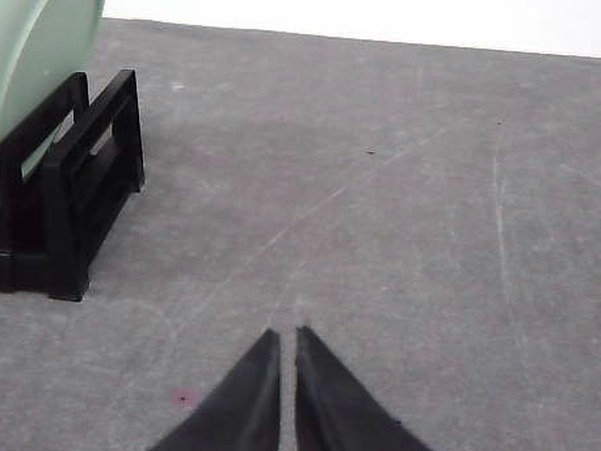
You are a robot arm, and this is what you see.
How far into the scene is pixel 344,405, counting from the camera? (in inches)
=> Estimated at 3.6in.
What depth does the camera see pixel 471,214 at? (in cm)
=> About 38.9cm.
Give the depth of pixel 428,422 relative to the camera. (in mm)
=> I'd say 252mm.
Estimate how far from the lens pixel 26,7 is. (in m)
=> Depth: 0.229m.
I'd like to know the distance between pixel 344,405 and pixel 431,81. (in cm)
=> About 53.8cm apart.
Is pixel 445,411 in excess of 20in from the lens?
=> No.
